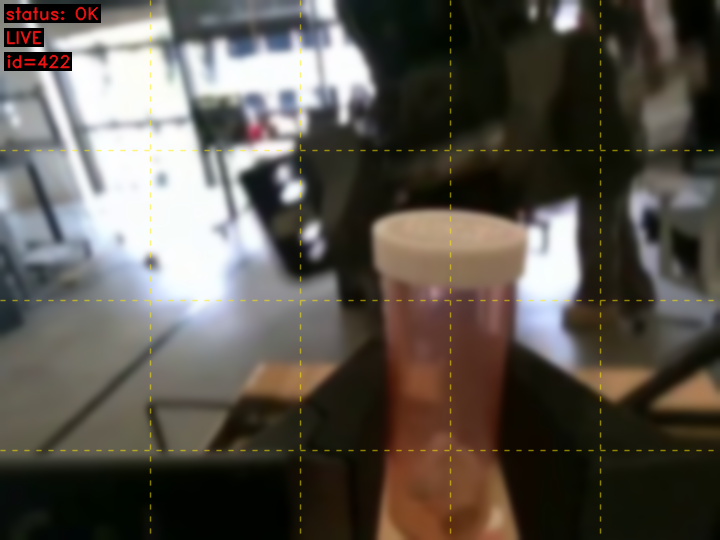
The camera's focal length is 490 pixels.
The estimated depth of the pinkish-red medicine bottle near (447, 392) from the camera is eight centimetres.
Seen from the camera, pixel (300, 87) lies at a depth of four hundred thirty-eight centimetres.
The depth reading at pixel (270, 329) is two hundred eighty-five centimetres.
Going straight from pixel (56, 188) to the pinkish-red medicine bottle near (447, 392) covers five hundred seventeen centimetres.
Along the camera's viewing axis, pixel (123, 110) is four hundred sixty-nine centimetres out.
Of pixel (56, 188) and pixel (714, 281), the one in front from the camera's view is pixel (714, 281).
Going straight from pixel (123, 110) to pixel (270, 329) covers three hundred eleven centimetres.
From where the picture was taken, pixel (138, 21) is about four hundred thirty-nine centimetres away.
